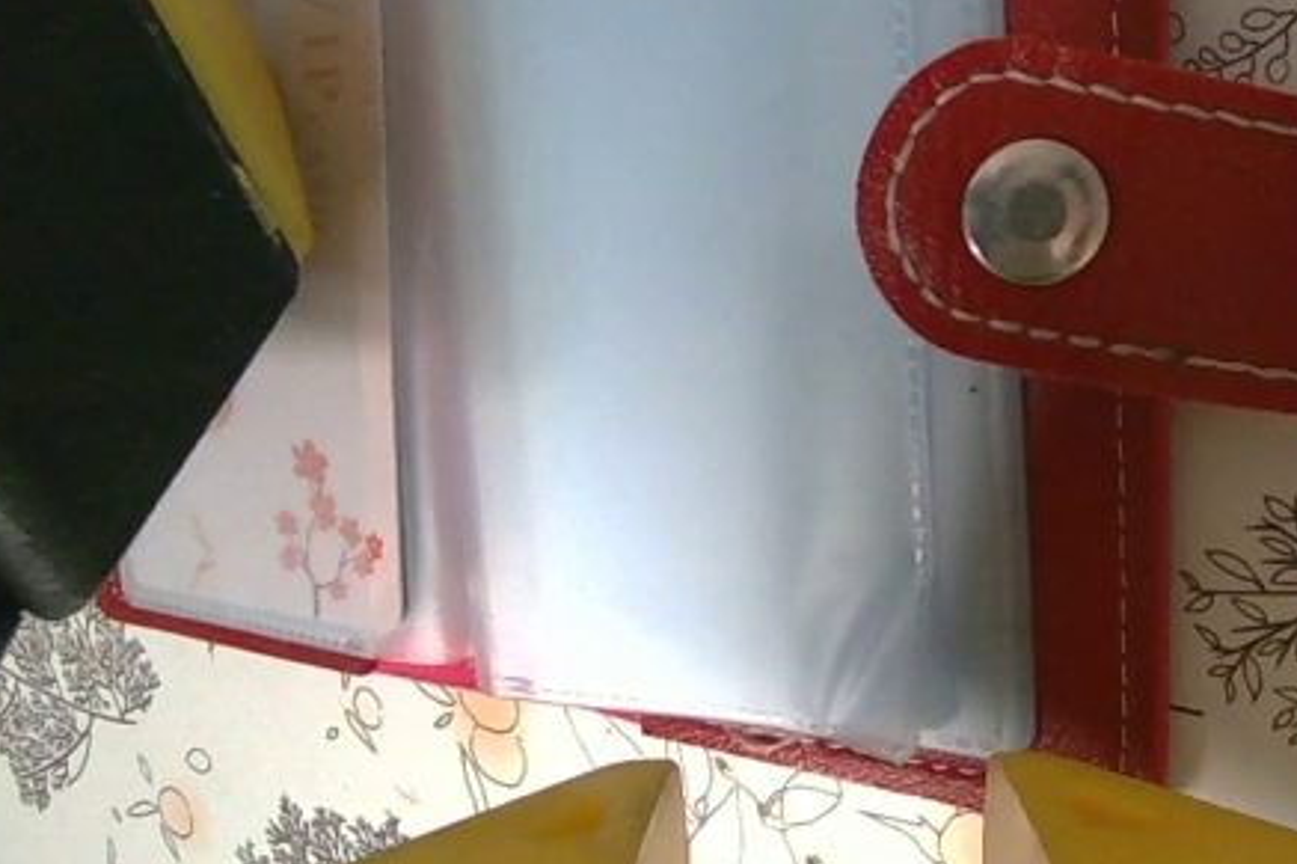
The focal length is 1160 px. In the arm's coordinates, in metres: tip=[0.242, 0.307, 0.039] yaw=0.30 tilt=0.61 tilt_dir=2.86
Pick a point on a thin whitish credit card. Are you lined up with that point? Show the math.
Thin whitish credit card: pixel (268, 538)
Going straight down, the gripper lands at: (939, 718)
Offset right in the picture ≈ -0.092 m
Offset up in the picture ≈ 0.007 m
Picture right, in the arm's axes = (cos(yaw), sin(yaw)) = (cos(0.30), sin(0.30)) = (0.955, 0.296)
Picture up, in the arm's axes = (-sin(yaw), cos(yaw)) = (-0.296, 0.955)
Move = offset right · picture right + offset up · picture up = -0.092 · (0.955, 0.296) + 0.007 · (-0.296, 0.955) = (-0.090, -0.021) m
New position = tip + move = (0.242, 0.307) + (-0.090, -0.021) = (0.152, 0.286) m
Distance to move = √((-0.090)² + (-0.021)²) = 0.092 m
Lined up (within 0.02 m)? 0.092 ≥ 0.02, so no
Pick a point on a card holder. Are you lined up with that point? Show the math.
Card holder: pixel (776, 473)
Going straight down, the gripper lands at: (939, 718)
Offset right in the picture ≈ -0.016 m
Offset up in the picture ≈ 0.023 m
Picture right, in the arm's axes = (cos(yaw), sin(yaw)) = (cos(0.30), sin(0.30)) = (0.955, 0.296)
Picture up, in the arm's axes = (-sin(yaw), cos(yaw)) = (-0.296, 0.955)
Move = offset right · picture right + offset up · picture up = -0.016 · (0.955, 0.296) + 0.023 · (-0.296, 0.955) = (-0.022, 0.017) m
New position = tip + move = (0.242, 0.307) + (-0.022, 0.017) = (0.220, 0.324) m
Distance to move = √((-0.022)² + 0.017²) = 0.028 m
Lined up (within 0.02 m)? 0.028 ≥ 0.02, so no
